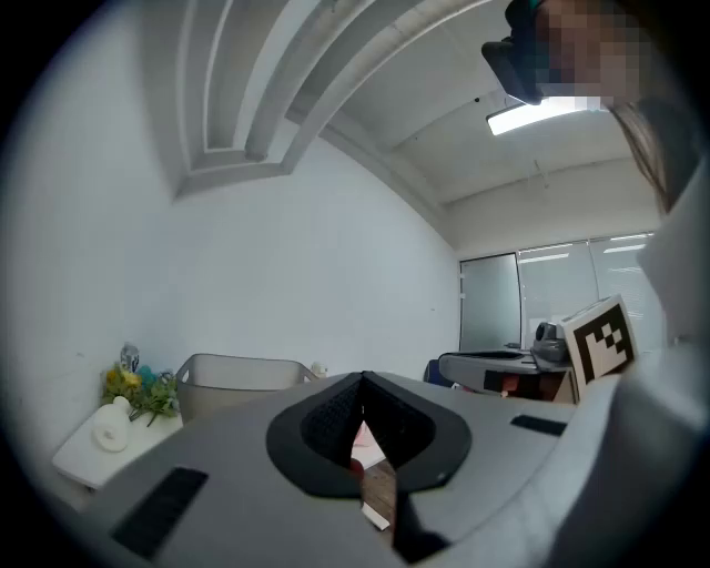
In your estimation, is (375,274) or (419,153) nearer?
(375,274)

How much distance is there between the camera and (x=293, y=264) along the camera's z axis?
2.920 ft

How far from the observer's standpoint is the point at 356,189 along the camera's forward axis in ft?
4.153

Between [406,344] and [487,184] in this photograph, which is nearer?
[406,344]

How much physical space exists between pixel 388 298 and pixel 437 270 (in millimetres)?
1091

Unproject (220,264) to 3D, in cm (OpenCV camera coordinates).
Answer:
(-64.0, -9.7, 65.3)

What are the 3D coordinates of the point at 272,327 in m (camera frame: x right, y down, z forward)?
(-0.430, 0.217, 0.785)

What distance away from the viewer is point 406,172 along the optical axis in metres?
2.077

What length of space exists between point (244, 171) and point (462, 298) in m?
3.094

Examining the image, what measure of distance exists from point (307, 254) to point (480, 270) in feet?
8.968

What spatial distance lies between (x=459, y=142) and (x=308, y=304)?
8.824 ft

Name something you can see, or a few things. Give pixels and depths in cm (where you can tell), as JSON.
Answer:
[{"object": "white bottle", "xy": [112, 427]}, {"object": "basket", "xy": [240, 382], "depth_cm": 45.8}]

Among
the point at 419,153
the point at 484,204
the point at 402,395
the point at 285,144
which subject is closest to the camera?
the point at 402,395

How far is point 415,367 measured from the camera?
1.546 m

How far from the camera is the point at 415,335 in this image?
5.182 ft

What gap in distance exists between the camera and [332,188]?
110.7cm

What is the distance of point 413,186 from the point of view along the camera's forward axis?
7.182 feet

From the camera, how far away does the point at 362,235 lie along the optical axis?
1.249 m
